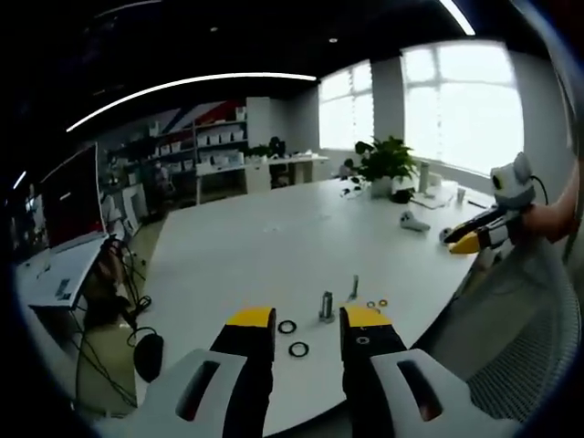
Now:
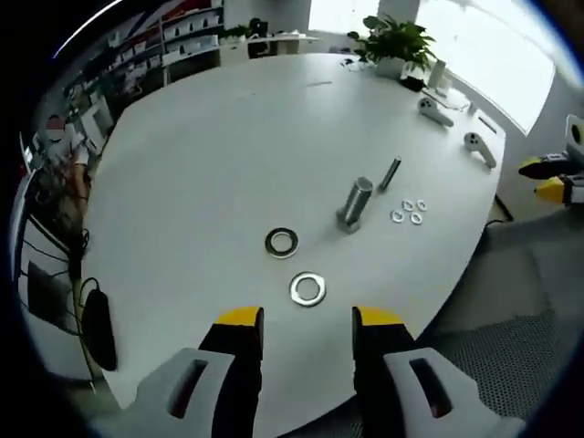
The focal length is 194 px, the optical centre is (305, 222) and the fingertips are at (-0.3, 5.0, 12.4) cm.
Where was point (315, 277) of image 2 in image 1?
[304, 345]
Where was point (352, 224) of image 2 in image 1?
[328, 318]
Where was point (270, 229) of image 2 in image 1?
[281, 320]
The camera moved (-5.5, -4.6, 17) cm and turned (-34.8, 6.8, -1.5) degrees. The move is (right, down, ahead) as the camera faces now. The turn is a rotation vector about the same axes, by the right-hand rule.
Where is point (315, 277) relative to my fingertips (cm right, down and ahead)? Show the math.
Match in image 1: (304, 345)
Lens distortion: too large to triangulate
Depth ≈ 19.1 cm
Right of the camera ≈ 1.0 cm
Down from the camera ≈ 5.6 cm
Offset = (right, down, depth) - fingertips = (1.0, 5.6, 19.1) - (-0.3, 5.0, 12.4) = (1.3, 0.6, 6.7) cm
Would the fingertips close on that exact spot? no
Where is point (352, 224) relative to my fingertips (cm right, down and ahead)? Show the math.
Match in image 1: (328, 318)
Lens distortion: small
Without the rotation = (328, 318) rotated by (34.8, -6.8, 1.5) degrees = (302, 193)
Shift in x = 302 - 352 = -50 px
Pixels from centre = 302 - 305 = -3 px
Depth = (focal length * move right - pixels from centre * move ahead) / shift = (194 * (-5.5) - (-3) * 17) / (-50) = (-1067 - (-51)) / (-50) = -1016 / (-50) = 20.3 cm
Right of the camera ≈ 5.1 cm
Down from the camera ≈ 0.3 cm
Offset = (right, down, depth) - fingertips = (5.1, 0.3, 20.3) - (-0.3, 5.0, 12.4) = (5.4, -4.7, 7.9) cm
Would the fingertips close on that exact spot? no
